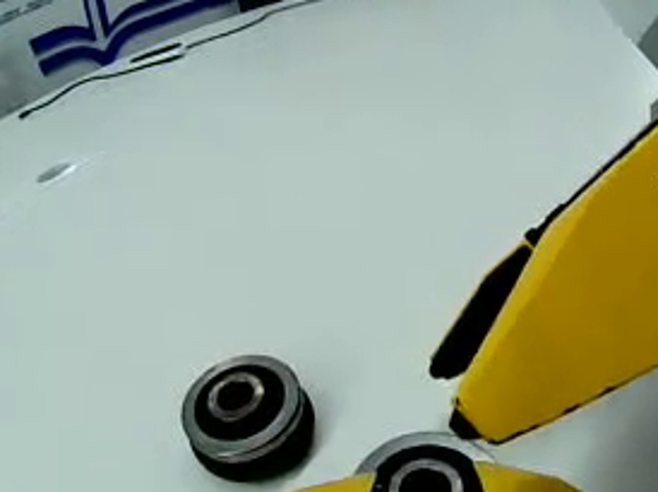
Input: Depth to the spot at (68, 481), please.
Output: 16 centimetres
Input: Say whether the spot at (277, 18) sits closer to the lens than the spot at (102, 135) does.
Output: no
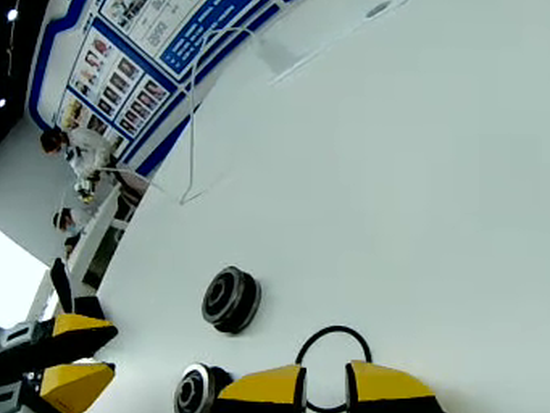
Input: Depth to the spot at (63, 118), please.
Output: 352 centimetres
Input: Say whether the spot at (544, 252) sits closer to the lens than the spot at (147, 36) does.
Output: yes
